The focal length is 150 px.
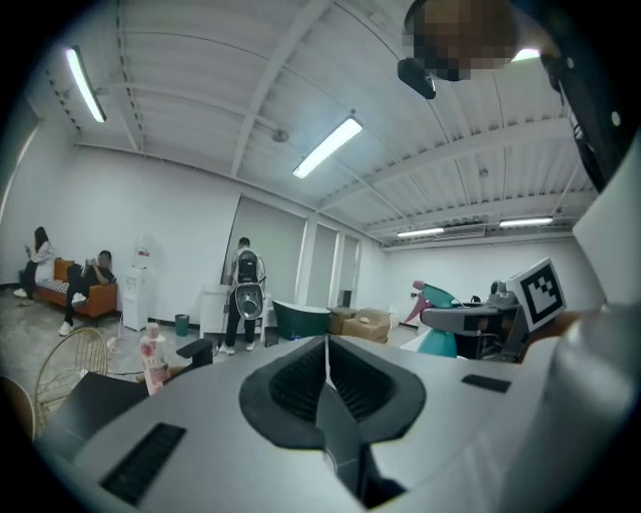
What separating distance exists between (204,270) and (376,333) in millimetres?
3141

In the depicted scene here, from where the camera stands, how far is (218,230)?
7.815ft

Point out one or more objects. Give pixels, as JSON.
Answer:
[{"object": "bottle", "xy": [438, 343]}]

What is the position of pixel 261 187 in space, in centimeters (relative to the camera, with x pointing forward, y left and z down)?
(262.9, 115.5, -131.8)

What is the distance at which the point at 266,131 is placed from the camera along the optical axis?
5.206 ft

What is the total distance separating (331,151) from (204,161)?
2.253 meters

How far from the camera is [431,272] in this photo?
382.7 cm

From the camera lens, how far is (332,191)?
9.580 feet

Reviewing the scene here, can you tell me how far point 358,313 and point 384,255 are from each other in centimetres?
284.3

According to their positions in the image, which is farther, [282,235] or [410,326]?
[410,326]

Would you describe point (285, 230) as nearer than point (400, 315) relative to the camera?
Yes

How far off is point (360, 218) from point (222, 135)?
3.485 metres

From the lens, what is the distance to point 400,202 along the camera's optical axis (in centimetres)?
286.2

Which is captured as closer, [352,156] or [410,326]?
[352,156]

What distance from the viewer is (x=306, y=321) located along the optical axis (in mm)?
2561

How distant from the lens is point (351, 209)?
3.530 meters

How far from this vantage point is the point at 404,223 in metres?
3.343

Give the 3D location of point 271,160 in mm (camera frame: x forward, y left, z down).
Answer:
(2175, 829, -1580)
